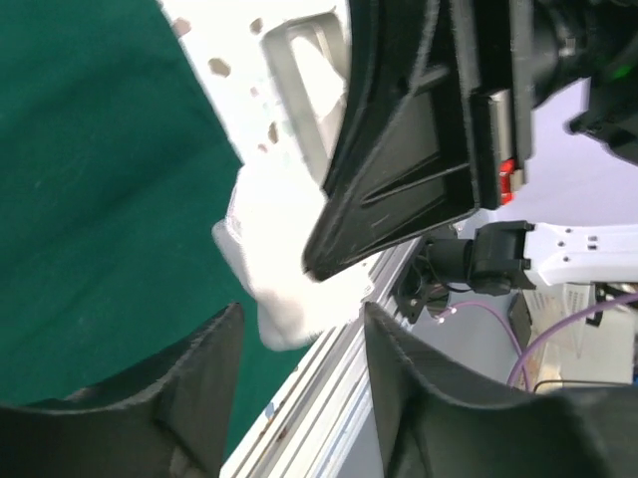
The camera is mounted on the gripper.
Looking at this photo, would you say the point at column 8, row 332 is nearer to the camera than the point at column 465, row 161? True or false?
False.
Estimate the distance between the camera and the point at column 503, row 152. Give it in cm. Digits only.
15.7
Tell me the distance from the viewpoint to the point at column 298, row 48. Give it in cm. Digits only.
36.8
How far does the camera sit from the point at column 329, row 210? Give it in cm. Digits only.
15.3
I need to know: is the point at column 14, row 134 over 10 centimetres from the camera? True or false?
True.
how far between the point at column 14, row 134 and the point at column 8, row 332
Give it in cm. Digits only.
10.6
